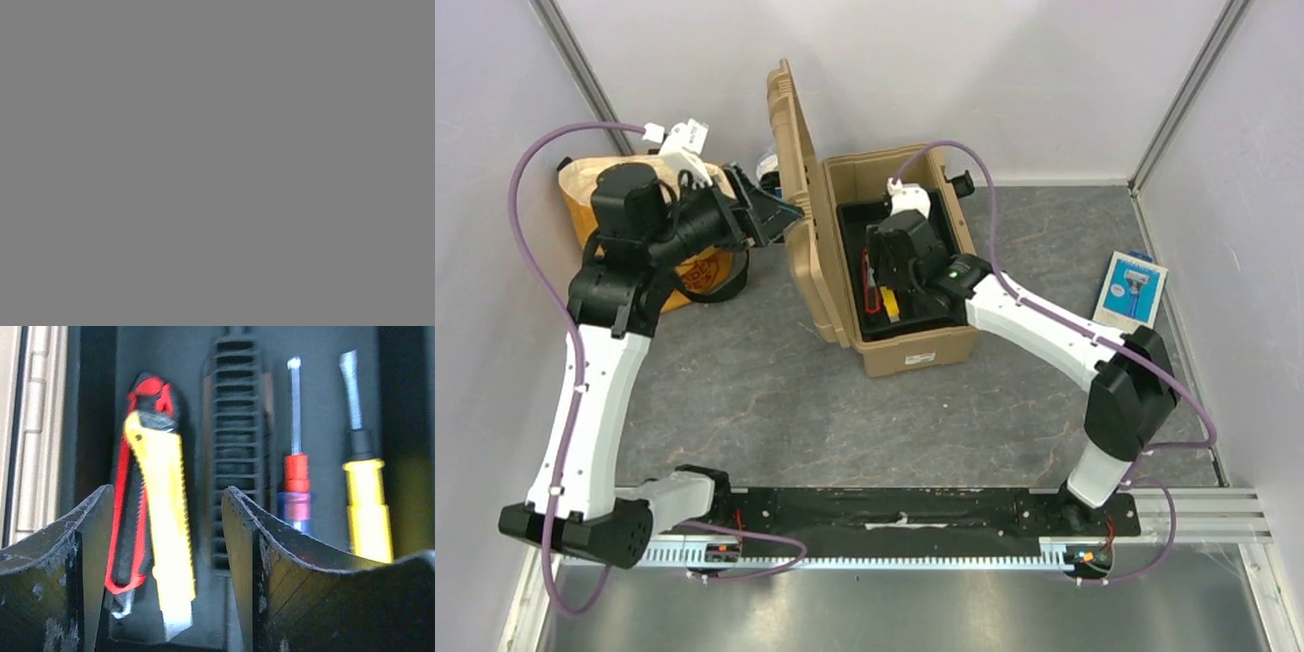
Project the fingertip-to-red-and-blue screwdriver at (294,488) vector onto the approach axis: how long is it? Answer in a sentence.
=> Measured along the approach axis, the fingertips are short of the red-and-blue screwdriver at (294,488) by 27mm.
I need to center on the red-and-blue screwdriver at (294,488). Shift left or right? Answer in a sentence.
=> The side of the gripper that the red-and-blue screwdriver at (294,488) is on is the right.
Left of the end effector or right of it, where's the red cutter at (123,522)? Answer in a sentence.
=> To center on the red cutter at (123,522), the arm must translate left.
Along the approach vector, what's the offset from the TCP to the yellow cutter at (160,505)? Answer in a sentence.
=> In the gripper's forward direction, the gap from the tips to the yellow cutter at (160,505) measures 29mm.
